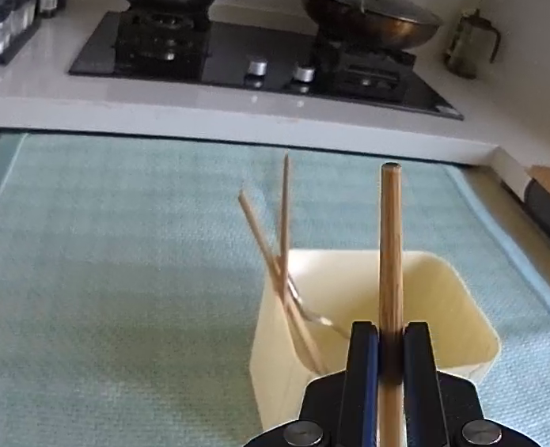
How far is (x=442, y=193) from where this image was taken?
2.526ft

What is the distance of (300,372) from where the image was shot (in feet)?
0.977

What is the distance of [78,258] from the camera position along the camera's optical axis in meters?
0.507

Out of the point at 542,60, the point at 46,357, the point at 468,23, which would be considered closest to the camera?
the point at 46,357

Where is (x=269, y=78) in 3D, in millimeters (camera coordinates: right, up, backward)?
(-16, 260, -863)

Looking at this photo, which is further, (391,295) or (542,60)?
(542,60)

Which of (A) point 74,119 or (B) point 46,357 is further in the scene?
(A) point 74,119

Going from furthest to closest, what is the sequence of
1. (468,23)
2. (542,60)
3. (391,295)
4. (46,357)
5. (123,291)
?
(468,23) → (542,60) → (123,291) → (46,357) → (391,295)

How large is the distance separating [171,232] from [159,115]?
22.5 cm

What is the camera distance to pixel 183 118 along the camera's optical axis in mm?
720

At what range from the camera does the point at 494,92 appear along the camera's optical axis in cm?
118.1

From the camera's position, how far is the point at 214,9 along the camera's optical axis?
116.6 cm

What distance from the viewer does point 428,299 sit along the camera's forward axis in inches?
16.19

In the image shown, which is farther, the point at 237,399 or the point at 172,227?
the point at 172,227

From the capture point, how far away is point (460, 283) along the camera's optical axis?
0.385 m

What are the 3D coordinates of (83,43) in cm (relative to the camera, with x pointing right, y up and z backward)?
(-39.2, 34.0, -86.8)

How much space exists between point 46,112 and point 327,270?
51.8 cm

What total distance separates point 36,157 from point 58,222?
0.152 metres

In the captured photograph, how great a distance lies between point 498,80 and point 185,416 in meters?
1.161

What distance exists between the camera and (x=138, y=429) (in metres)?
0.366

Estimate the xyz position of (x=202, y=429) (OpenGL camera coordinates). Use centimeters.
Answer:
(-6.6, -16.7, -37.8)

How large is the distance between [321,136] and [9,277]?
518 millimetres

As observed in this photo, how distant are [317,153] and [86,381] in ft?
1.734
